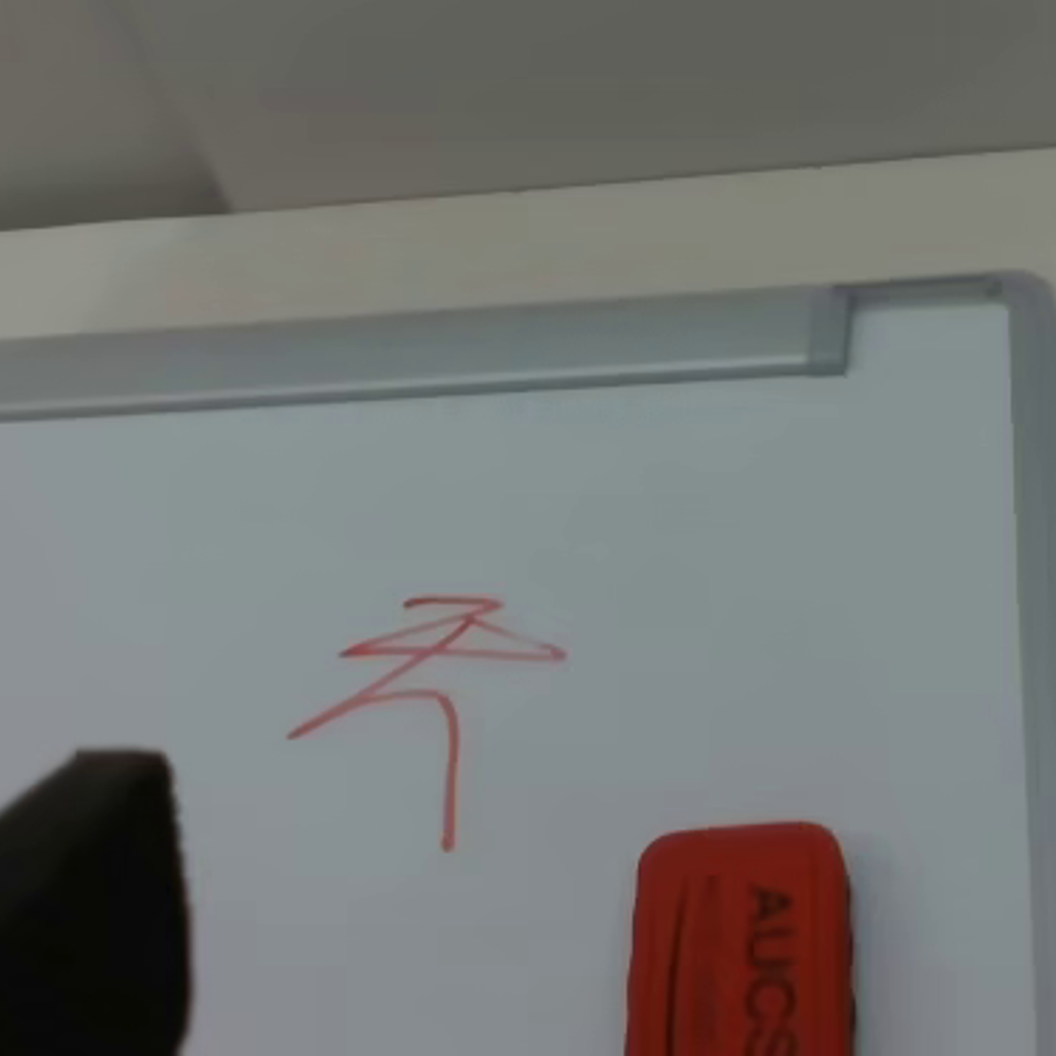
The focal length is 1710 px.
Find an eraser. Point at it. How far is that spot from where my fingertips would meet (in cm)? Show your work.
Where the fingertips would meet: pixel (751, 809), depth: about 12.0 cm
Eraser: pixel (746, 955), depth: about 44.9 cm
Ahead = object depth - fingertip depth = 44.9 - 12.0 = 32.9 cm
Right of the fingertips: about 0.6 cm
Down from the fingertips: about 12.0 cm
Total distance = sqrt(ahead^2 + right^2 + down^2) = sqrt(32.9^2 + 0.6^2 + 12.0^2) = 35.0 cm
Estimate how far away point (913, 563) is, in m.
0.556
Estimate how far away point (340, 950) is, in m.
0.492
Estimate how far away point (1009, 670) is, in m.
0.520
